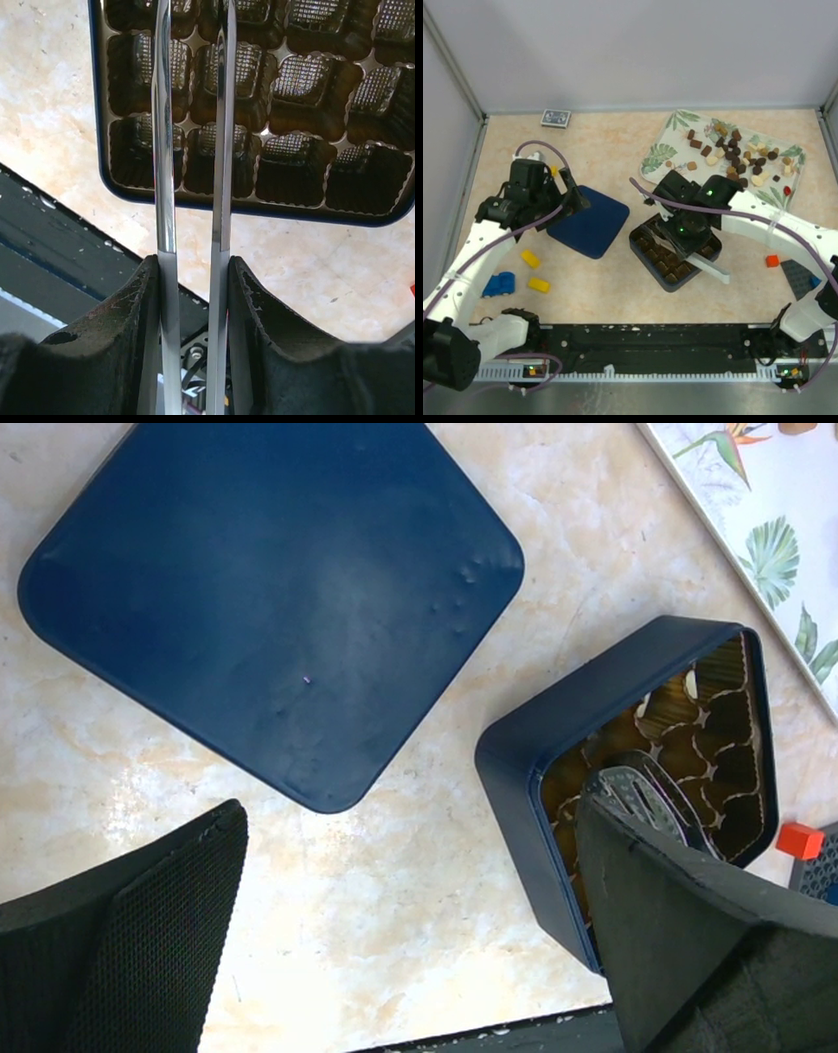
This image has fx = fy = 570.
1. How far apart sideways are the gripper tips and the dark blue rounded-square lid near (272, 606), and in what direction? Round it. Spell it out.
Six centimetres left.
2. How much lateral travel brings the tool tip in line with the dark blue square box near (516, 783)? Round it. Spell it out.
Six centimetres right.
3. The dark blue square box near (516, 783) — how far ahead of the fingertips along the approach axis? Round it. Spell it out.
Ten centimetres.
4. What's the approach distance from the fingertips to the dark blue rounded-square lid near (272, 606)? Round it. Spell it out.
Fourteen centimetres.
